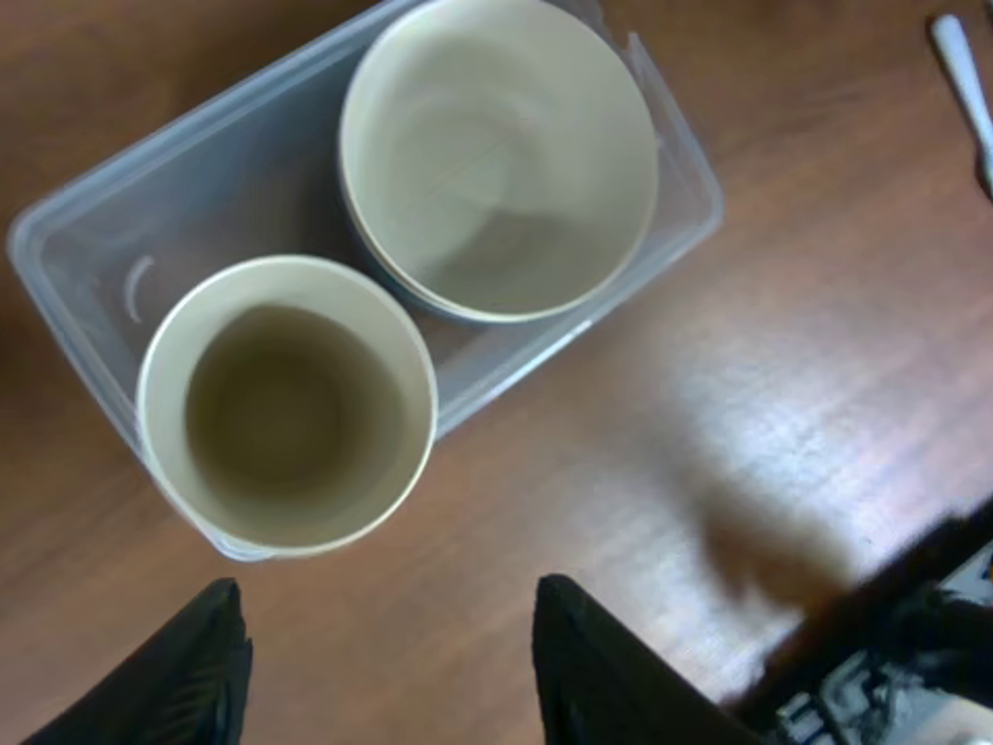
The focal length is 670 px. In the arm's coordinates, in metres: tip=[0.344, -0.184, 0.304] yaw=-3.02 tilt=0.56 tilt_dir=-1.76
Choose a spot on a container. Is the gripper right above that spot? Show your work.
Container: pixel (218, 195)
Where the gripper would land: (298, 470)
Gap right in the image ≈ -0.049 m
Gap up in the image ≈ 0.161 m
Image right, in the arm's axes = (cos(yaw), sin(yaw)) = (cos(-3.02), sin(-3.02)) = (-0.993, -0.121)
Image up, in the arm's axes = (-sin(yaw), cos(yaw)) = (0.121, -0.993)
Move = gap right * image right + gap up * image up = -0.049 * (-0.993, -0.121) + 0.161 * (0.121, -0.993) = (0.068, -0.154) m
Goal = tip + move = (0.344, -0.184) + (0.068, -0.154) = (0.412, -0.338) m
Length of the move = sqrt(0.068^2 + (-0.154)^2) = 0.168 m
Lined up (within 0.02 m)? 0.168 >= 0.02, so no
